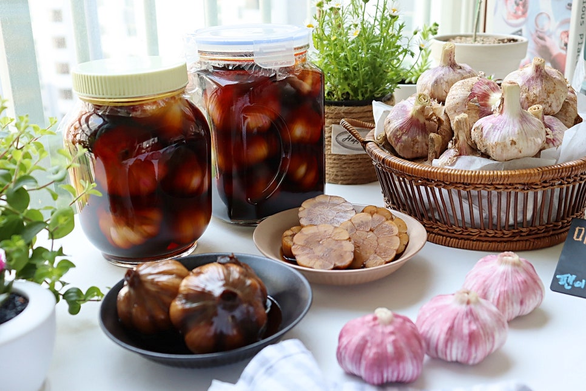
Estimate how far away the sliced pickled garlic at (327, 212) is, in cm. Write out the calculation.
Opposite edges: (298, 210), (355, 211)
Real span ≈ 7.2 cm
Span in pixels = √((355 − 298)² + (211 − 210)²) = 57 px
Focal length ≈ 600 px
Depth = focal length × real span ÷ span in pixels = 600 × 7.2 ÷ 57 = 75.8 cm
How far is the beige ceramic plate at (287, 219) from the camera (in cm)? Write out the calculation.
Opposite edges: (253, 240), (425, 243)
Real span ≈ 20.4 cm
Span in pixels = √((425 − 253)² + (243 − 240)²) = 172 px
Depth = focal length × real span ÷ span in pixels = 600 × 20.4 ÷ 172 = 71.2 cm
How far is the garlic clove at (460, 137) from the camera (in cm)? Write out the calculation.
Opposite edges: (461, 113), (474, 156)
Real span ≈ 5.6 cm
Span in pixels = √((474 − 461)² + (156 − 113)²) = 45 px
Depth = focal length × real span ÷ span in pixels = 600 × 5.6 ÷ 45 = 74.7 cm
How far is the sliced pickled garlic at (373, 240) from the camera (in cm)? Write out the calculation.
Opposite edges: (339, 227), (397, 227)
Real span ≈ 6.7 cm
Span in pixels = 397 − 339 = 58 px
Depth = focal length × real span ÷ span in pixels = 600 × 6.7 ÷ 58 = 69.3 cm
